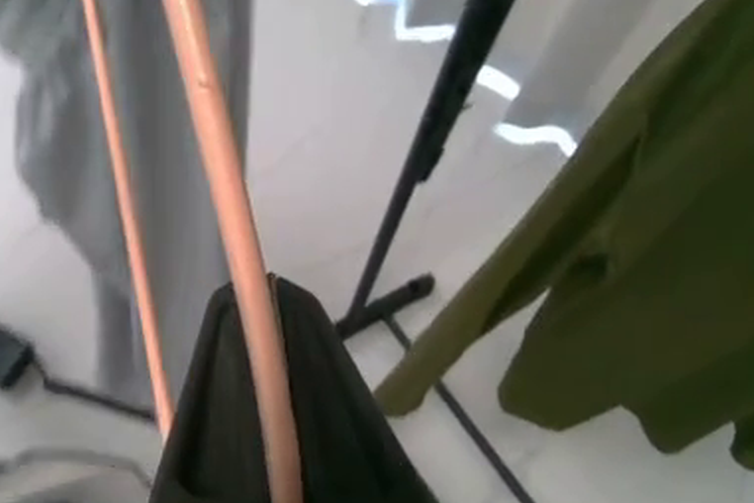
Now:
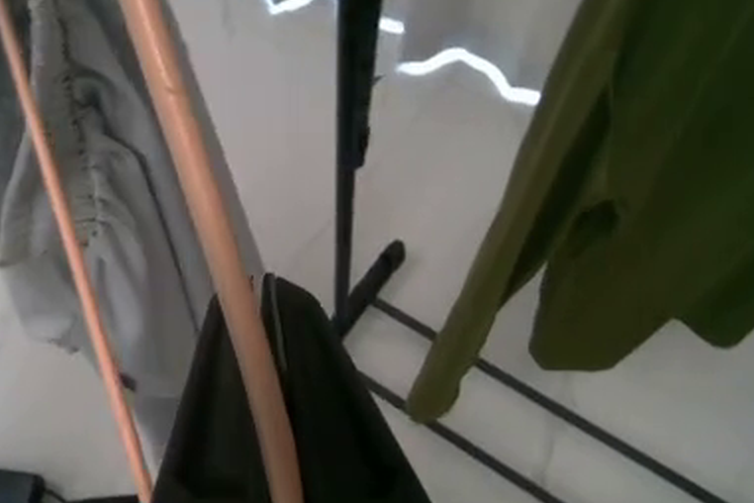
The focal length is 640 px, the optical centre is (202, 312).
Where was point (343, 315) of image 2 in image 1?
[353, 319]
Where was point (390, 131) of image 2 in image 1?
[466, 181]
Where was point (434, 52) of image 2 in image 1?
[536, 124]
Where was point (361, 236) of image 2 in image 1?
[396, 255]
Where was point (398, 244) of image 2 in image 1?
[430, 278]
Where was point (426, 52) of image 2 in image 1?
[529, 121]
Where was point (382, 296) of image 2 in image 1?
[397, 317]
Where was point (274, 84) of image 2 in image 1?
[379, 96]
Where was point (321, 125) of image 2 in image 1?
[406, 149]
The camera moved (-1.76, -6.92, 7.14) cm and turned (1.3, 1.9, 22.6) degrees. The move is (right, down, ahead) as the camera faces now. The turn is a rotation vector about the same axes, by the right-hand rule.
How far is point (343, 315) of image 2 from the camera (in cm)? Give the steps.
In image 1: (353, 319)
Lens distortion: small
Corrected for the turn = (353, 319) rotated by (-1.3, -1.9, -22.6) degrees = (325, 279)
Shift in y = 279 - 315 = -36 px
Pixels from centre = 279 - 312 = -33 px
Depth = (focal length × move down - pixels from centre × move ahead) / shift = (640 × (-6.92) - (-33) × 7.14) / (-36) = (-4428.8 - (-235.62)) / (-36) = -4193.18 / (-36) = 116.5 cm
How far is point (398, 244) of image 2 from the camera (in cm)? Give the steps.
In image 1: (430, 278)
Lens distortion: small
Corrected for the turn = (430, 278) rotated by (-1.3, -1.9, -22.6) degrees = (379, 213)
Shift in y = 213 - 244 = -31 px
Pixels from centre = 213 - 312 = -99 px
Depth = (focal length × move down - pixels from centre × move ahead) / shift = (640 × (-6.92) - (-99) × 7.14) / (-31) = (-4428.8 - (-706.86)) / (-31) = -3721.94 / (-31) = 120.1 cm
